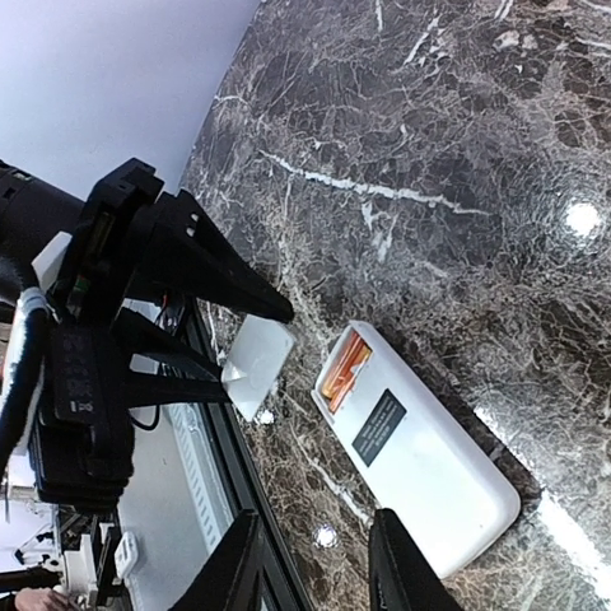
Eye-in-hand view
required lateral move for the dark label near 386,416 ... right
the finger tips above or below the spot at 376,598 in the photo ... above
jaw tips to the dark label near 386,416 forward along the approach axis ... 3.6 inches
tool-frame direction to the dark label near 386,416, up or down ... down
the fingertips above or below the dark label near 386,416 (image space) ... below
